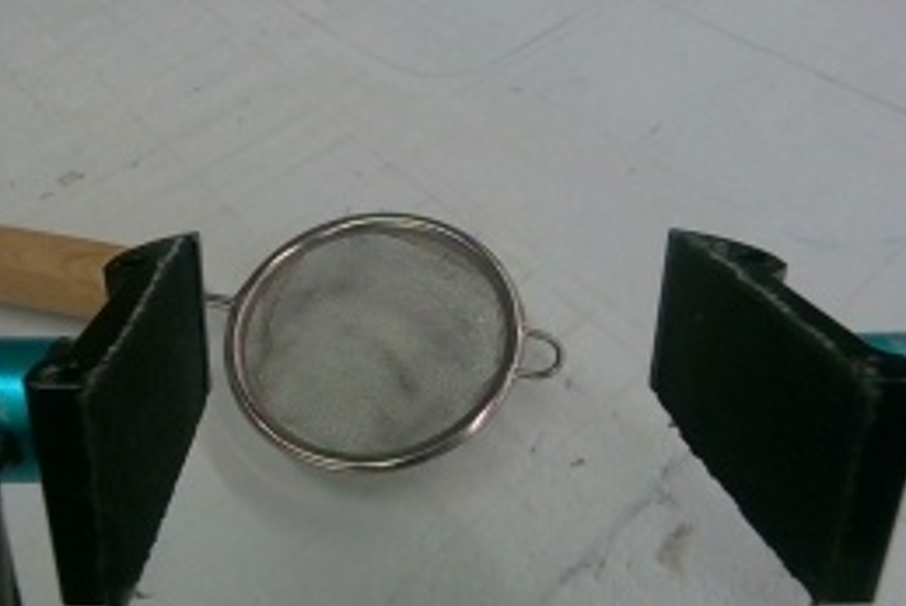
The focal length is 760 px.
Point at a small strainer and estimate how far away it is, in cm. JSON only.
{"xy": [376, 334], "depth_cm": 18.9}
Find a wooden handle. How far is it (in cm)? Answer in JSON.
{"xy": [12, 264], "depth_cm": 19.5}
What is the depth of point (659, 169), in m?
0.224
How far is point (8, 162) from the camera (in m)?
0.252
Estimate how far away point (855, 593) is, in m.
0.072
